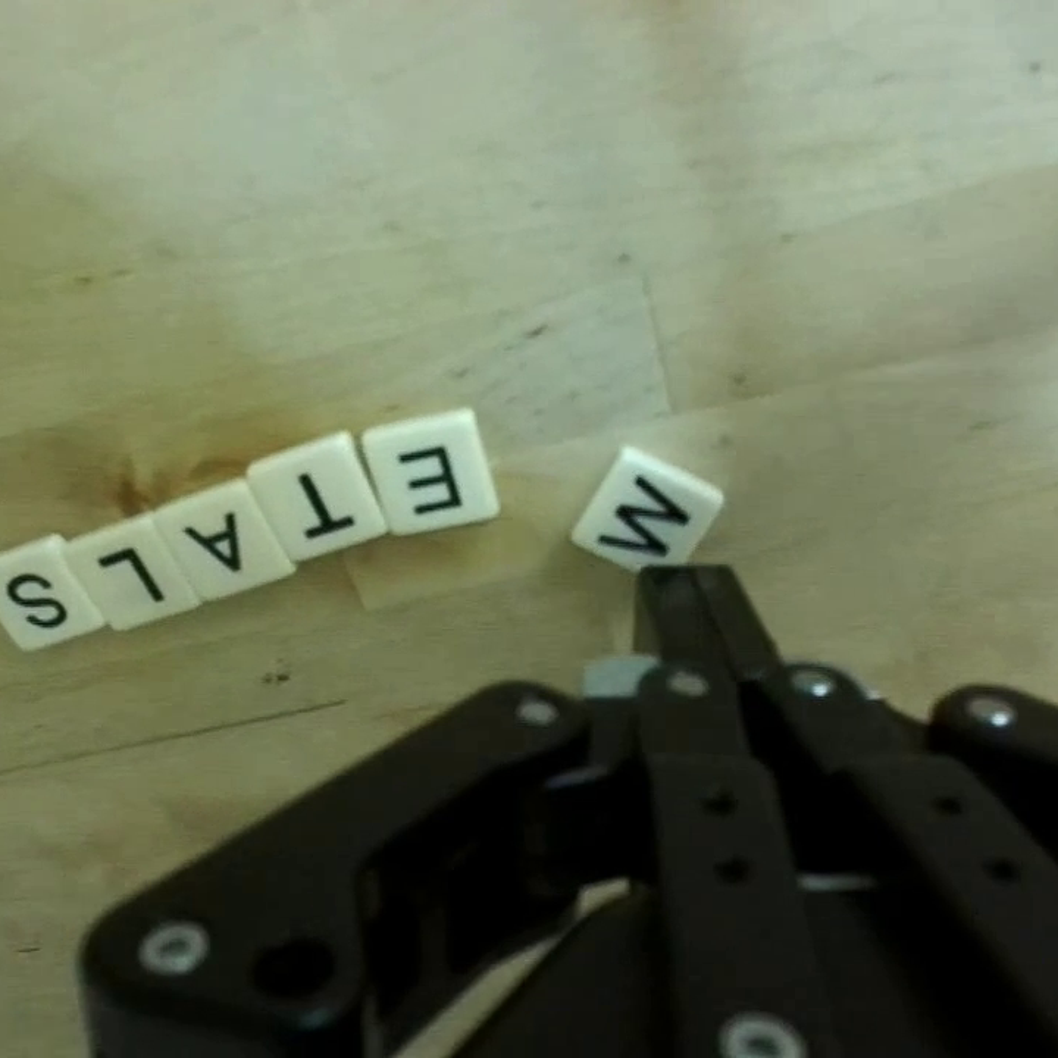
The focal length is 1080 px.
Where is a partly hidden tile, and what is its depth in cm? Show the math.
Location: (650, 512)
Edges: (598, 490), (698, 543)
Apparent span = √((698 − 598)² + (543 − 490)²) = 113 px
Physical span ≈ 1.9 cm
Distance from the camera = focal length × physical span / apparent span = 1080 × 1.9 / 113 = 18.2 cm
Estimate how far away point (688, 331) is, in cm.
16.4
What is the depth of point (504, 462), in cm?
17.7
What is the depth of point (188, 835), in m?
0.223
